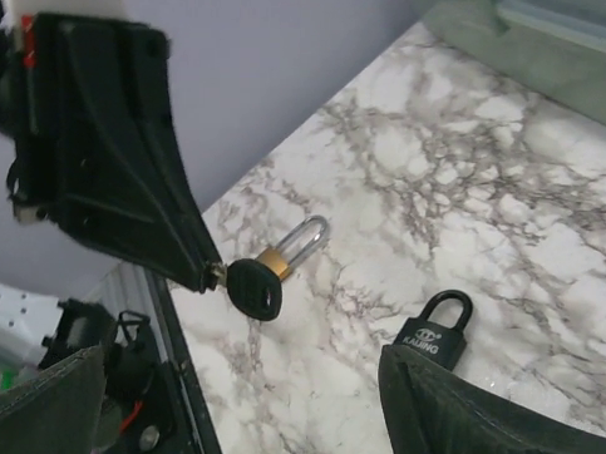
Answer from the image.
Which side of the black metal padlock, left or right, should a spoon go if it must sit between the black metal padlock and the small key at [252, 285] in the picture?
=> Left.
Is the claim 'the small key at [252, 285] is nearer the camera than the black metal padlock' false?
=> No.
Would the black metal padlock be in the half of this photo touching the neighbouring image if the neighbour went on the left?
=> No.
